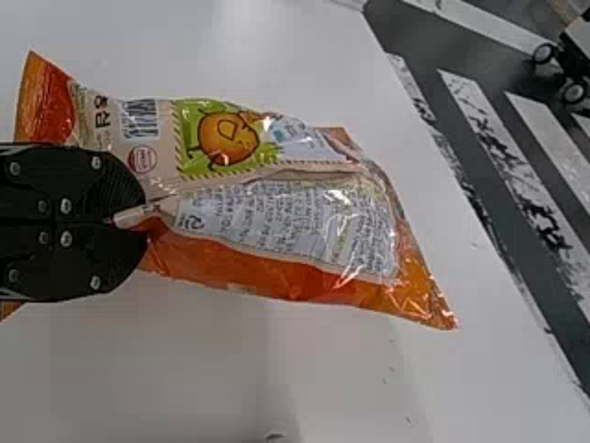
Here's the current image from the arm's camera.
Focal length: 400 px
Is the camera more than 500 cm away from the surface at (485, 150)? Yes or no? no
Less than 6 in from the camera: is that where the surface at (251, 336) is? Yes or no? no
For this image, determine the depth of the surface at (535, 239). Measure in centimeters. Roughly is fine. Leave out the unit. 212
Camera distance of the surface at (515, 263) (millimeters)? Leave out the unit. 1912
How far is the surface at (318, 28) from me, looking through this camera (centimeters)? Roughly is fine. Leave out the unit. 56
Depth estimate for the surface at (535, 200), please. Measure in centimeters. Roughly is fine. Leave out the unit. 235
